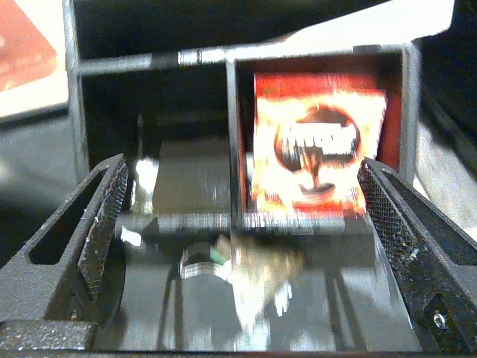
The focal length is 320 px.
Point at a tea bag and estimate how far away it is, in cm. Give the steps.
Location: (263, 270)
Edge pixels: (231, 284), (304, 257)
Size in pixels = √((304 - 231)² + (284 - 257)²) = 78 px
Actual size ≈ 4.9 cm
Distance = focal length · actual size / size in pixels = 320 · 4.9 / 78 = 20.1 cm
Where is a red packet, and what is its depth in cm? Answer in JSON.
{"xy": [318, 144], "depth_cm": 17.4}
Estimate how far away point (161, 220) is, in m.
0.161
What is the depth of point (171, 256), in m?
0.215
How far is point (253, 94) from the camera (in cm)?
17.2
